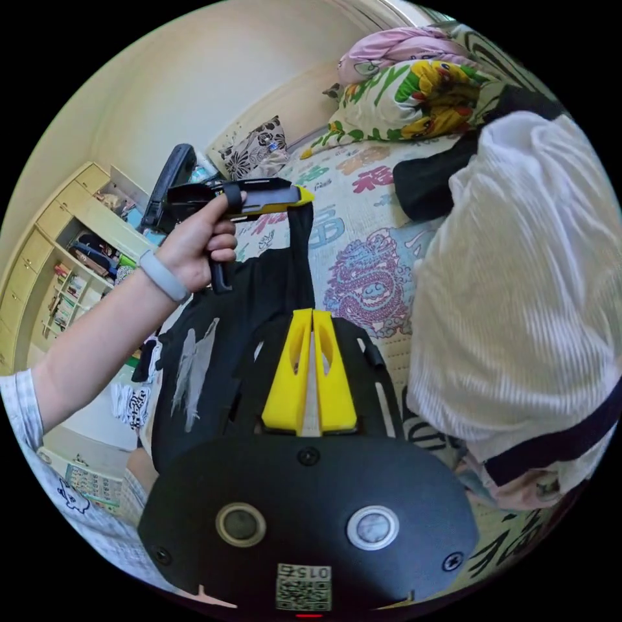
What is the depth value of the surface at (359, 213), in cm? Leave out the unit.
29.3

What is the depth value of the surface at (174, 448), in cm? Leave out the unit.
30.4

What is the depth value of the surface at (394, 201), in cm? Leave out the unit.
25.8

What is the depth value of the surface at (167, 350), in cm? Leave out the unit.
56.6

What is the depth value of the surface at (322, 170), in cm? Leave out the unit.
52.1

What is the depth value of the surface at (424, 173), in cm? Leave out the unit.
18.6

